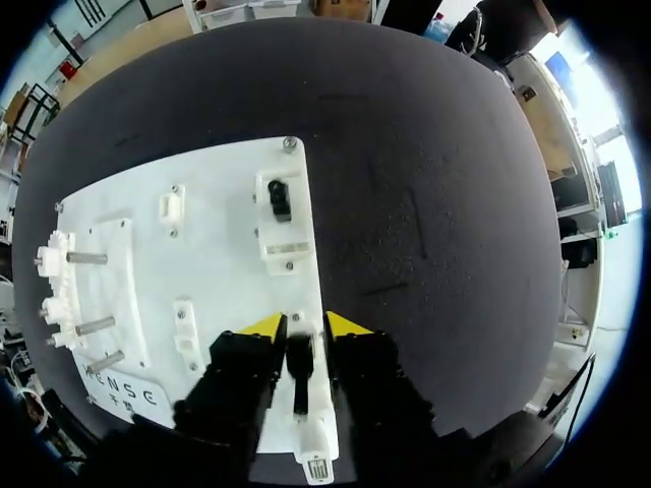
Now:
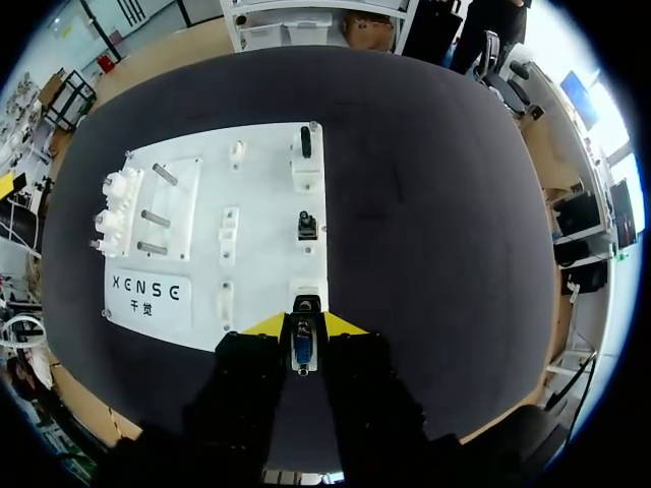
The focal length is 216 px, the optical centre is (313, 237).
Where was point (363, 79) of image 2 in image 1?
[357, 61]
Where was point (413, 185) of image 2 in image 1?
[441, 230]
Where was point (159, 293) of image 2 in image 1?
[133, 394]
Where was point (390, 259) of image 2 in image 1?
[410, 341]
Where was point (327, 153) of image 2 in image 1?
[315, 191]
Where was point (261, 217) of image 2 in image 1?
[227, 316]
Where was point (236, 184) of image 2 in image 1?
[180, 263]
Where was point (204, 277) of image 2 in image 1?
[176, 386]
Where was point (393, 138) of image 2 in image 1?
[410, 155]
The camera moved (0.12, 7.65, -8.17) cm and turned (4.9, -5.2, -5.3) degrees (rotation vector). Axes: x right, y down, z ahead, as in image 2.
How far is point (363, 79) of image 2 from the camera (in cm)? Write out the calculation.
Match in image 1: (357, 61)
Lens distortion: too large to triangulate
Depth ≈ 25.9 cm
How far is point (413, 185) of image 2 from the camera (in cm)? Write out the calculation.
Match in image 1: (441, 230)
Lens distortion: too large to triangulate
Depth ≈ 22.4 cm
